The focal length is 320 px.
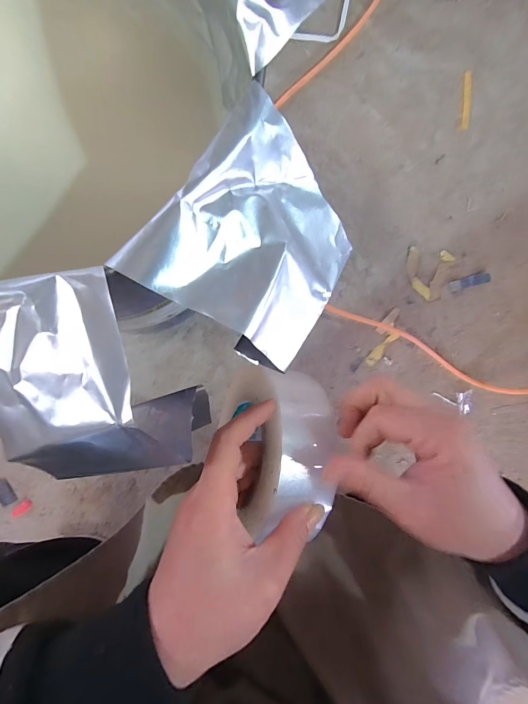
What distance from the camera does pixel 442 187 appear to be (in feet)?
1.987

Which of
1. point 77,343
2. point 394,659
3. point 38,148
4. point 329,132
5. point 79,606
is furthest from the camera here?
point 329,132

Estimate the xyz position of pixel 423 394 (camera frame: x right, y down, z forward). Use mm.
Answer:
(306, 82, 612)

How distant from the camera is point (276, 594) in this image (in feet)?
0.534

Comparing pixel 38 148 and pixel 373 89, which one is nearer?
pixel 38 148

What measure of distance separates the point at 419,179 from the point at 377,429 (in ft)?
1.967

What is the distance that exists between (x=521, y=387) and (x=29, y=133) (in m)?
0.862

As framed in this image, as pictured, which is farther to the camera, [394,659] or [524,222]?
[524,222]

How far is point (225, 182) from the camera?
0.166m

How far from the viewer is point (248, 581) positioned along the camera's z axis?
0.525 feet

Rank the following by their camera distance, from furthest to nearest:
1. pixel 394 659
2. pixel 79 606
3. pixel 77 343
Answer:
pixel 394 659 → pixel 79 606 → pixel 77 343

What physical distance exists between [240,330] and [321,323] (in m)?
0.406

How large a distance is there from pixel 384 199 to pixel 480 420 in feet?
1.514

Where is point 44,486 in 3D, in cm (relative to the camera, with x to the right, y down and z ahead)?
(-33.9, 20.8, 49.4)

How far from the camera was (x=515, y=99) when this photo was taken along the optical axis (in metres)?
0.608

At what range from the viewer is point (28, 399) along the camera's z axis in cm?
14.9

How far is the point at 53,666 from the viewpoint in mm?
145

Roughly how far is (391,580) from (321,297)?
0.209m

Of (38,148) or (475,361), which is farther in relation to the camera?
(475,361)

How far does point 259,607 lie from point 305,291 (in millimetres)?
171

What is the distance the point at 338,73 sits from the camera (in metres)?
0.573

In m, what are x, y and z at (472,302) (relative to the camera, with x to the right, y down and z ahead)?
(0.398, -0.095, 0.611)

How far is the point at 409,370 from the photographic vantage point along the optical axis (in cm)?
60.6
